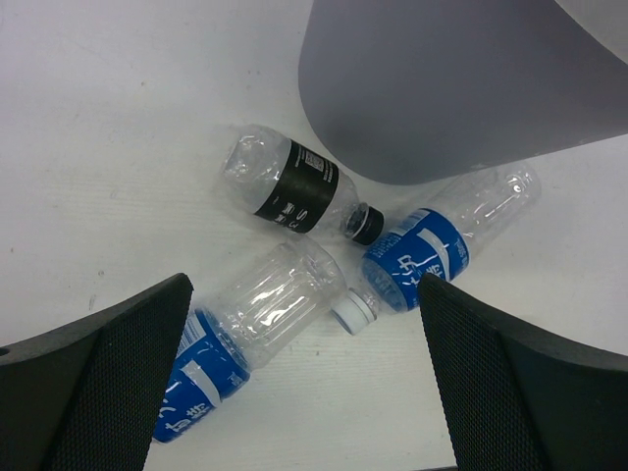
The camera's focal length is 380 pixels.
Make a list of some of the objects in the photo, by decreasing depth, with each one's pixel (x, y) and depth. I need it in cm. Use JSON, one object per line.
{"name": "clear bottle blue label", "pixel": [426, 241], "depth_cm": 29.5}
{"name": "clear bottle black label", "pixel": [308, 182], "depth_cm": 27.0}
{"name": "clear bottle blue label", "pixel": [204, 374], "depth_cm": 24.2}

